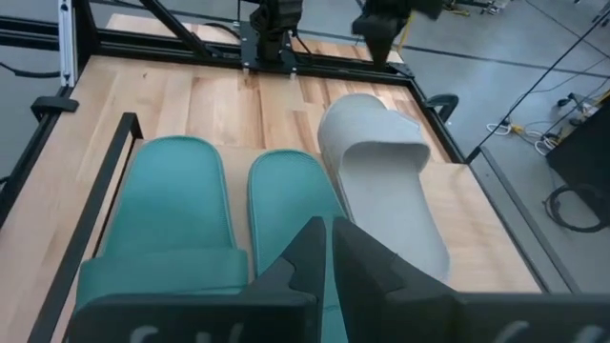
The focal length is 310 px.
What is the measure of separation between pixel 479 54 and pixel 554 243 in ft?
7.55

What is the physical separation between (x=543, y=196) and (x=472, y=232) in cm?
221.5

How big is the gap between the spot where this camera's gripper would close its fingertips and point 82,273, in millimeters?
149

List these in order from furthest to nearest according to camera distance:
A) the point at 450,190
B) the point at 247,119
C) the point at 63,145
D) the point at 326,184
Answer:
the point at 247,119 → the point at 63,145 → the point at 450,190 → the point at 326,184

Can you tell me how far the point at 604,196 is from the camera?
1.92 meters

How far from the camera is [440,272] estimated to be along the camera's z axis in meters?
0.25

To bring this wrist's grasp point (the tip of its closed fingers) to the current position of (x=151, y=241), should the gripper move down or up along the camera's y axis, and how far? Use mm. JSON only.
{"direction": "down", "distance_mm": 29}

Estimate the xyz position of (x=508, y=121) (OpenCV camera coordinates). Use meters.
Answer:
(1.703, -0.428, 2.530)

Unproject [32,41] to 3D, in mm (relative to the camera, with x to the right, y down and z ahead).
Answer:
(-523, -255, 591)

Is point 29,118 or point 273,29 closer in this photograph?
point 29,118

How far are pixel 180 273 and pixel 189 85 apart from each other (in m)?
0.53

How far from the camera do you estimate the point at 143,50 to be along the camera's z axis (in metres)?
0.64

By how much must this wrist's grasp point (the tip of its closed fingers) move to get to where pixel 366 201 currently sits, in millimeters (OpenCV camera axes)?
(50, 9, 186)

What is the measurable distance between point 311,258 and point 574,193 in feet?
8.96

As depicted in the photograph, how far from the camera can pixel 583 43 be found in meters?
3.95

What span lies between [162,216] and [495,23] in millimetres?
5083

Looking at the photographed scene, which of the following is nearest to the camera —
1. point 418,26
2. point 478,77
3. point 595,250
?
point 595,250

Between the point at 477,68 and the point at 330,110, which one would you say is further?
the point at 477,68

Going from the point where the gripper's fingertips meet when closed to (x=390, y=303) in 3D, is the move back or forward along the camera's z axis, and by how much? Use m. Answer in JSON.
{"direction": "back", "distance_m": 0.053}

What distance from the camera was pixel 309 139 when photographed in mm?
594

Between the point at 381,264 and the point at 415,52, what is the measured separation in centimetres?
335.5

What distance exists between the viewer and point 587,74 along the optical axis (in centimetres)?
337.7

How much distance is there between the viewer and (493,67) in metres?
3.18

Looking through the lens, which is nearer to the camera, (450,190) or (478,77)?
(450,190)

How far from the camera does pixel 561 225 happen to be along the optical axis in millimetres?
1881

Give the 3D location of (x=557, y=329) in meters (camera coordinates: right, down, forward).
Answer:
(0.030, 0.018, 0.036)

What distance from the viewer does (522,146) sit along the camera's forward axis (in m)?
2.35
